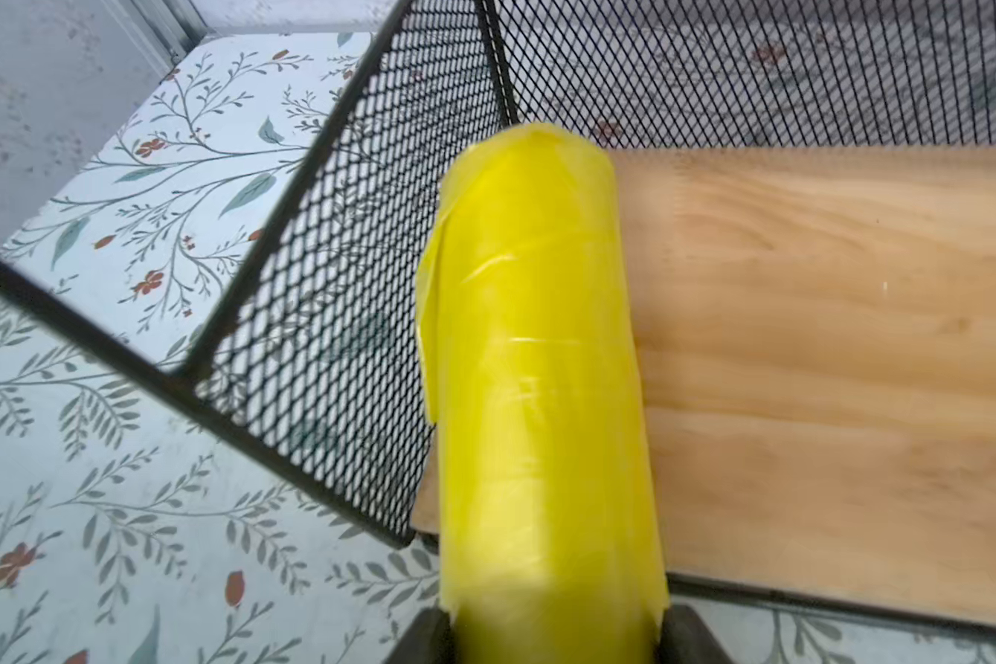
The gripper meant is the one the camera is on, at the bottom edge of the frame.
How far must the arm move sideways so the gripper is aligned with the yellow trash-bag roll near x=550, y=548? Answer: left: 3 mm
